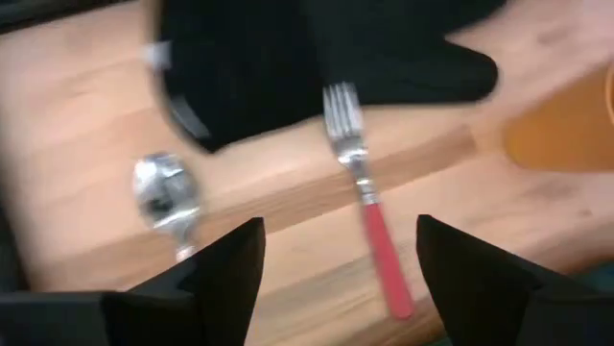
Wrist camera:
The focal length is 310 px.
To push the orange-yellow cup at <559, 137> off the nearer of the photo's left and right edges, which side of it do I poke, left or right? left
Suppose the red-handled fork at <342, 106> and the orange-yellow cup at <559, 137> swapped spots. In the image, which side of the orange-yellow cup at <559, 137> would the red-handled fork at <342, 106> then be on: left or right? right
